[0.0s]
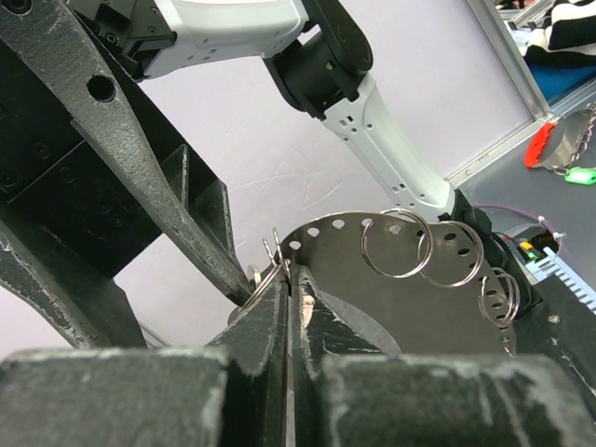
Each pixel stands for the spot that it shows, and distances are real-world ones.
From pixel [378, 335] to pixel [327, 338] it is 9.8 centimetres.
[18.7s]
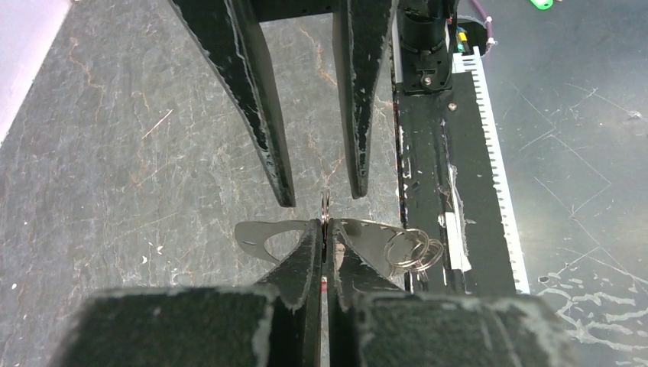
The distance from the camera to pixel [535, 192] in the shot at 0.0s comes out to 63.6 centimetres.
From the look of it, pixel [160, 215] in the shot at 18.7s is 47.7 centimetres from the camera.
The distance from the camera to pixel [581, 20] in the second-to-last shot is 66.3 centimetres.
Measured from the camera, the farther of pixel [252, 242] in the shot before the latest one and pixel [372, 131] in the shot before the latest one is pixel [252, 242] in the shot before the latest one.
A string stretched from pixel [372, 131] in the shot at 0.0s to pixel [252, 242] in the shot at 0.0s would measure 52.2 centimetres.
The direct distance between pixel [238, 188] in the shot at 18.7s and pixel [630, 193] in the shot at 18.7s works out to 48.9 centimetres.
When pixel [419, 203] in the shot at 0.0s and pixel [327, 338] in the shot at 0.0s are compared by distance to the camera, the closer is pixel [327, 338] in the shot at 0.0s.
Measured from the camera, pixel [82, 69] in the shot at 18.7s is 64.2 centimetres away.
